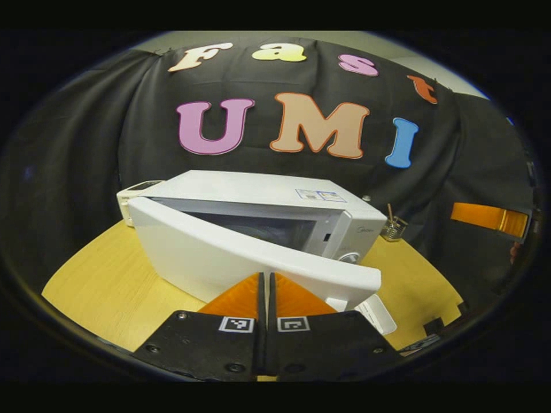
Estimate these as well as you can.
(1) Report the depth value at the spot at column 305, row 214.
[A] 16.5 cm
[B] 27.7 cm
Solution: B
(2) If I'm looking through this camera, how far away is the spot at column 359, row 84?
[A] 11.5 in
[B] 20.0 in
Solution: B
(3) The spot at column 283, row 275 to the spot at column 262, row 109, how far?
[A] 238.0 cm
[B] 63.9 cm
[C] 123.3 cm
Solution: B
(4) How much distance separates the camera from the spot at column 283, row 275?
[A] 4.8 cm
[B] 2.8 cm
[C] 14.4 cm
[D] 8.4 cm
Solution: C
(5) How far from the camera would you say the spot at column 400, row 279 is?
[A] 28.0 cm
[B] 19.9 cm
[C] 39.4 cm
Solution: C
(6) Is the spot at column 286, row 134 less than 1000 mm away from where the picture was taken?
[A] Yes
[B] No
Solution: A
